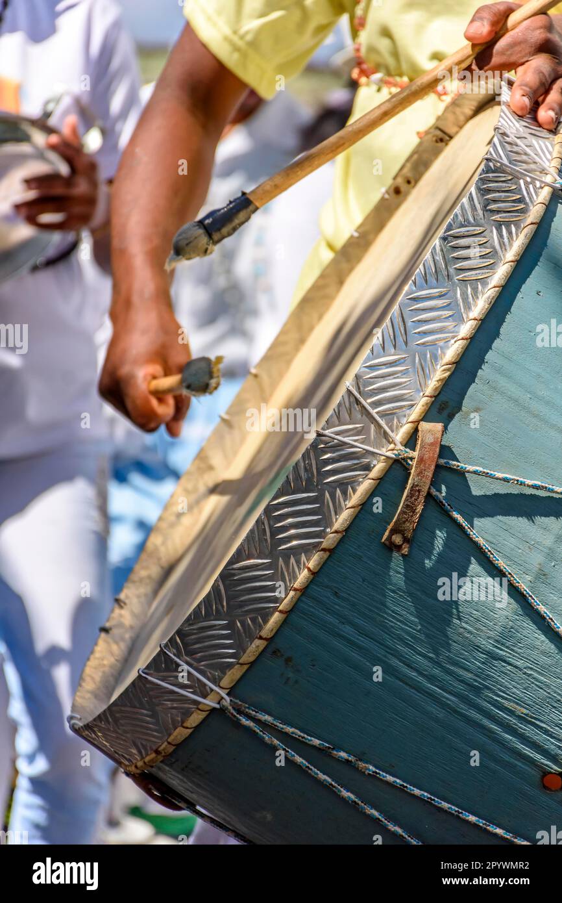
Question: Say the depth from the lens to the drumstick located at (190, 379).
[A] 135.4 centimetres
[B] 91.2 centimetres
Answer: A

